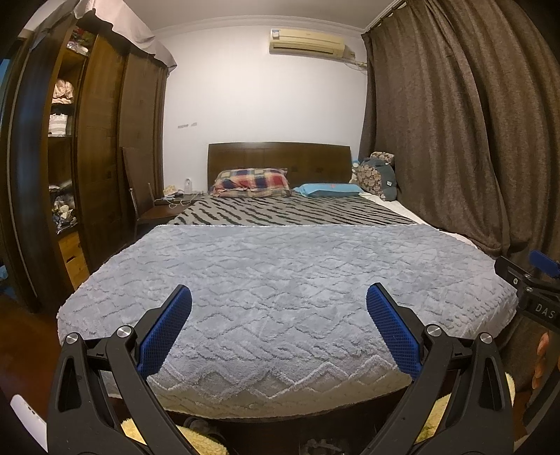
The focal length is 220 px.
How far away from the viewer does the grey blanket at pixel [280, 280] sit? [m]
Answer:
0.550
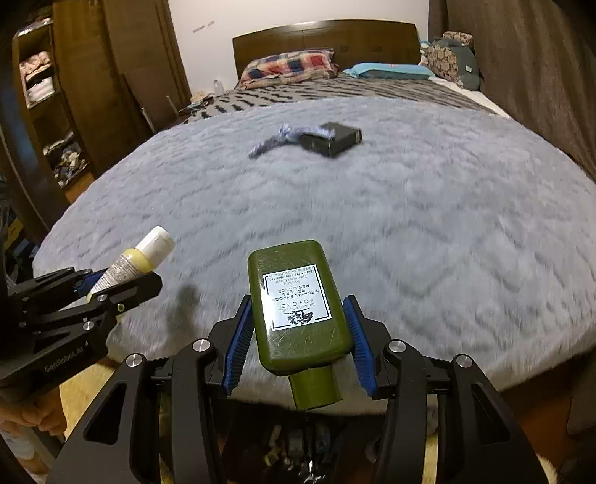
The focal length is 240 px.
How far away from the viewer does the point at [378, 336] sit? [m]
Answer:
0.082
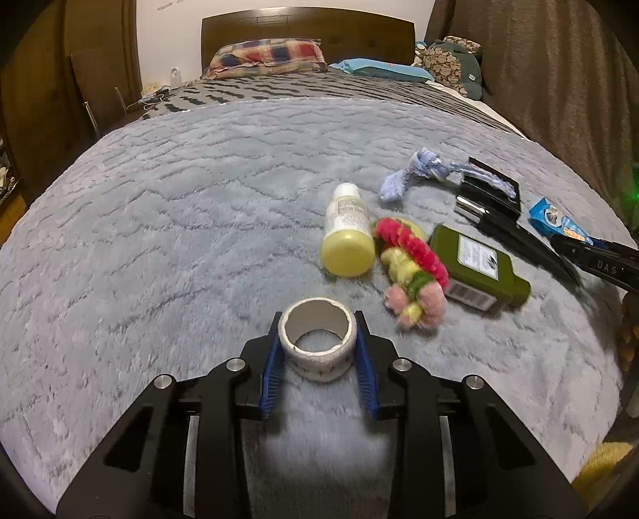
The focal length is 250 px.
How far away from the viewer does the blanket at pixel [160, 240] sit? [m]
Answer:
0.159
